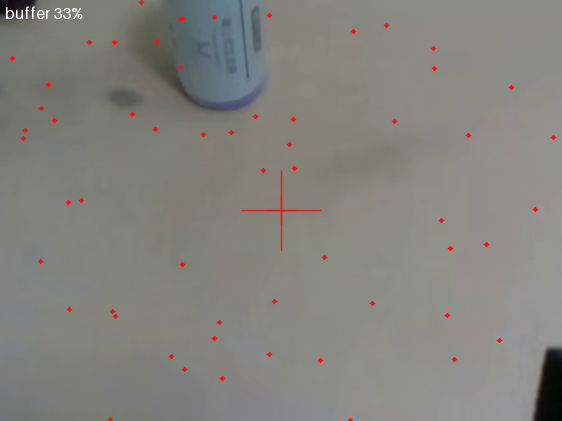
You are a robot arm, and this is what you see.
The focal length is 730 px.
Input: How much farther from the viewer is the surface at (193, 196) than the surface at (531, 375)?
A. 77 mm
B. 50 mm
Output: A. 77 mm
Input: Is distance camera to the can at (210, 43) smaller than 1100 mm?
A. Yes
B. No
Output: A. Yes
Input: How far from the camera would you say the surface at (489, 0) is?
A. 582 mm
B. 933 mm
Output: A. 582 mm
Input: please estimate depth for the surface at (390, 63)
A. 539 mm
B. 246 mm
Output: A. 539 mm
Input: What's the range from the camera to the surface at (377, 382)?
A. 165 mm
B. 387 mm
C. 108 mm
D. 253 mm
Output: B. 387 mm
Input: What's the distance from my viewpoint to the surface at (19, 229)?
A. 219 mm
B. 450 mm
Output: B. 450 mm
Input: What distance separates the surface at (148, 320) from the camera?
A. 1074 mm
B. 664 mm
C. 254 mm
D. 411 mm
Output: D. 411 mm
